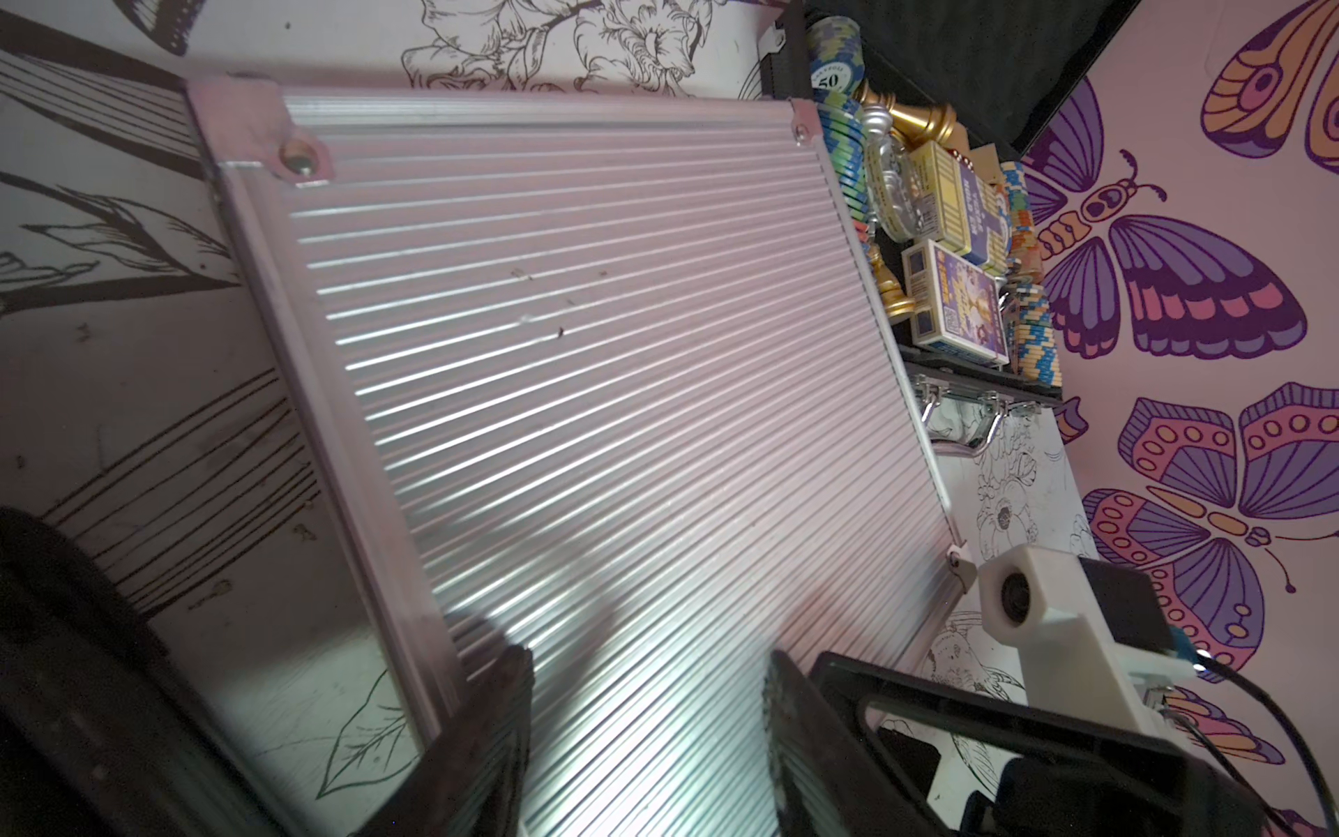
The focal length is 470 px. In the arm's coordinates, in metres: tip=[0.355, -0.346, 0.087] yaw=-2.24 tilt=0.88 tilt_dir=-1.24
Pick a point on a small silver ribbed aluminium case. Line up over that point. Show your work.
Small silver ribbed aluminium case: at (565, 289)
Going straight down, the gripper lands at: (614, 659)
Offset right in the image ≈ -0.015 m
Offset up in the image ≈ 0.083 m
Image right, in the arm's axes = (cos(yaw), sin(yaw)) = (cos(-2.24), sin(-2.24)) = (-0.620, -0.784)
Image up, in the arm's axes = (-sin(yaw), cos(yaw)) = (0.784, -0.620)
Move = offset right · image right + offset up · image up = -0.015 · (-0.620, -0.784) + 0.083 · (0.784, -0.620) = (0.074, -0.040) m
Target = tip + move = (0.355, -0.346) + (0.074, -0.040) = (0.429, -0.386) m
Distance to move = √(0.074² + (-0.040)²) = 0.084 m
Lined up to begin with (within 0.02 m)? 0.084 ≥ 0.02, so no
